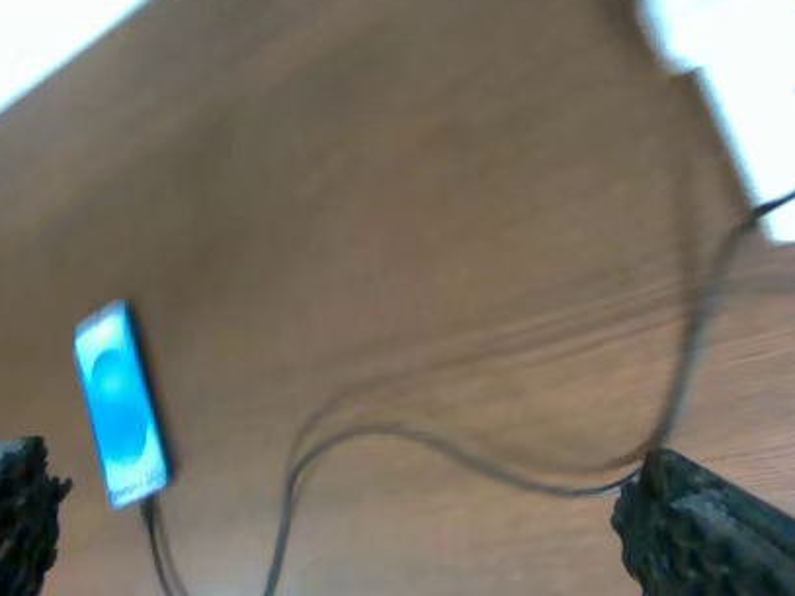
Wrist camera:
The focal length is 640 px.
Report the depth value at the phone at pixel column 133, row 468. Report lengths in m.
0.524 m from the camera.
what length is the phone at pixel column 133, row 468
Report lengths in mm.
164 mm, roughly.
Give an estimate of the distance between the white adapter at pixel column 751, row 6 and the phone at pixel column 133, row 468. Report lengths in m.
approx 0.527 m
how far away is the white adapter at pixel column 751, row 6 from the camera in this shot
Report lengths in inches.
Approximately 11.9 in.
